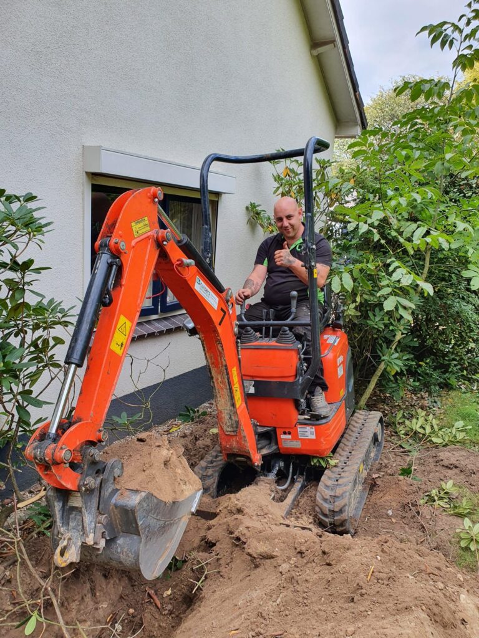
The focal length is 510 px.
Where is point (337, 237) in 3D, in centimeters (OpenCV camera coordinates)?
(125, -103, 647)

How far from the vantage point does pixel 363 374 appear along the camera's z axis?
638 centimetres

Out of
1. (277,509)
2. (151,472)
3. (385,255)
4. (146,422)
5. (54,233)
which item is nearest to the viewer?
(151,472)

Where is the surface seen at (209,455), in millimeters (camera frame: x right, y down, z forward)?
(-226, 1042, 3879)

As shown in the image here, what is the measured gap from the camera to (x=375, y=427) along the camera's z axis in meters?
4.56

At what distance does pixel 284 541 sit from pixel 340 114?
10.3 m

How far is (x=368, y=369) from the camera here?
6473 millimetres

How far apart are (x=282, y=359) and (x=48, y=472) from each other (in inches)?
78.2

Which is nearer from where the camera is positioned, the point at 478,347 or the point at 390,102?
the point at 478,347

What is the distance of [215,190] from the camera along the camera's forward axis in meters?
5.96

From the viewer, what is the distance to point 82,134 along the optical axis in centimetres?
418

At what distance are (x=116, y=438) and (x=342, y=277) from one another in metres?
2.55

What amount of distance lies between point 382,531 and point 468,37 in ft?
14.2

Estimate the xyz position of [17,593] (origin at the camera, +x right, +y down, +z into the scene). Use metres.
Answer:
(-1.13, 1.41, 2.61)

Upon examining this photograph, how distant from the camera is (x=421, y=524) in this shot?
3.72 metres

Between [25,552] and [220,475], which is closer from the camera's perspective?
[25,552]

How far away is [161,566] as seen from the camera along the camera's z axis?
7.40ft

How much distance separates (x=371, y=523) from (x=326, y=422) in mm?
879

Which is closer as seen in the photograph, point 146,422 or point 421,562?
point 421,562

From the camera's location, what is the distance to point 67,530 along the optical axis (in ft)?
6.39

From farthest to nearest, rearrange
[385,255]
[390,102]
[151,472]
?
[390,102] > [385,255] > [151,472]

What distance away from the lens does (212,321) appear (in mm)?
2900

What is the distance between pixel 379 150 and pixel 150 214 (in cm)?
331
